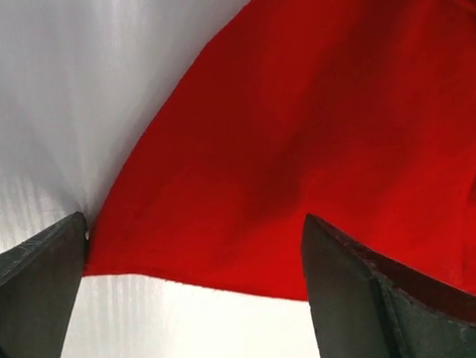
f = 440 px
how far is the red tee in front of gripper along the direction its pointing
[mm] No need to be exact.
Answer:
To be level with the red tee, the gripper must still advance 16 millimetres.
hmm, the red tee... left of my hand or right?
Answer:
In this image, the red tee sits on the gripper's right.
